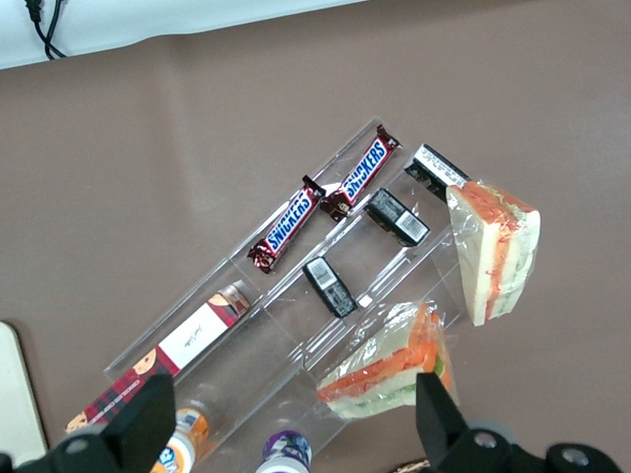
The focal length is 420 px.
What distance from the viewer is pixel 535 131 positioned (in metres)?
0.599

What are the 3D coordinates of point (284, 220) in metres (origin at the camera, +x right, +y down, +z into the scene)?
(-0.041, -0.021, 0.549)

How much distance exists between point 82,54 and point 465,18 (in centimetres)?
57.6

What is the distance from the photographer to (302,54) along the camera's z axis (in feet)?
2.008

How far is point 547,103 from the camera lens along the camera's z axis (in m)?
0.601

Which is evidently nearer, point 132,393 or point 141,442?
point 141,442

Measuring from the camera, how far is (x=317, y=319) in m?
0.586

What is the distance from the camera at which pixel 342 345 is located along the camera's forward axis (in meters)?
0.583

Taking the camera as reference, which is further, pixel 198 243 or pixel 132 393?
pixel 198 243

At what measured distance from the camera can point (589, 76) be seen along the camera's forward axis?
0.602 meters

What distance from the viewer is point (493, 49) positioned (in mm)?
606

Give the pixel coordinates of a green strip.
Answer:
(440, 366)

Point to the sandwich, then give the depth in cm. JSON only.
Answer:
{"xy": [492, 251], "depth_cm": 35.8}

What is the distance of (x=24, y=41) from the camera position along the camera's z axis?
23.98 inches

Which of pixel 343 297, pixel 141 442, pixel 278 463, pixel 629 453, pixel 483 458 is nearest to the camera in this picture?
pixel 483 458

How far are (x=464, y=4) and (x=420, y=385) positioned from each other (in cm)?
65.2

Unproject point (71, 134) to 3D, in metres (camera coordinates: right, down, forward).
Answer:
(-0.359, -0.150, 0.613)

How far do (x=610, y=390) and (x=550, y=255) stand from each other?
0.686ft

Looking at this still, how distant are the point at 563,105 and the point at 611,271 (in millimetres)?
252
